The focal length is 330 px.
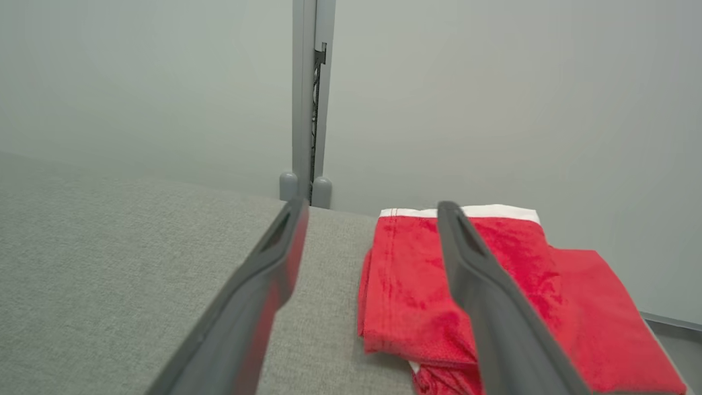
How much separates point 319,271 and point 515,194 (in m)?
0.467

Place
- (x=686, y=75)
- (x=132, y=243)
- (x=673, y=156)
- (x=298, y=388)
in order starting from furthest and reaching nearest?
1. (x=673, y=156)
2. (x=686, y=75)
3. (x=132, y=243)
4. (x=298, y=388)

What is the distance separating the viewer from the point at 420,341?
0.660 ft

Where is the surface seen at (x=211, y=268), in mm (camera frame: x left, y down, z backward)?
(118, 60, -289)

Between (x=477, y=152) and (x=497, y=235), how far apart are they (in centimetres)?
34.4

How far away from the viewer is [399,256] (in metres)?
0.271

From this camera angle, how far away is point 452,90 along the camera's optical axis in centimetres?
53.5

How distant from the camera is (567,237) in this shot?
632 mm

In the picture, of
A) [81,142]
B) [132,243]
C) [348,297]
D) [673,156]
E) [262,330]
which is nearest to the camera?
[262,330]

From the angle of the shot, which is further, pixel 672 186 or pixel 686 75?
pixel 672 186

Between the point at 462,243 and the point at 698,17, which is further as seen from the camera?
the point at 698,17

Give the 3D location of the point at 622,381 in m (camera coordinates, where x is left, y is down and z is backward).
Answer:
(-0.193, 0.132, -0.217)

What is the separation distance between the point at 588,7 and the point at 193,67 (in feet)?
2.122

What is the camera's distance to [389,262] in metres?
0.269

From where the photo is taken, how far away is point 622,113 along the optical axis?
1.621 feet

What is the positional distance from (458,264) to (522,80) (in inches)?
20.91

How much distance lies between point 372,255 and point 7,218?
344mm

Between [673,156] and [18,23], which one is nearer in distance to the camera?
[673,156]

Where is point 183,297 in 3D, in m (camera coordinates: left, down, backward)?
(0.128, 0.076, -0.261)

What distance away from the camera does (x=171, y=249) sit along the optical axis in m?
0.305

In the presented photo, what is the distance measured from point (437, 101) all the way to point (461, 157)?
0.114 meters

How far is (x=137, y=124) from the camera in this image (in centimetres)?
69.3

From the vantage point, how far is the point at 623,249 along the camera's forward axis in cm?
61.8
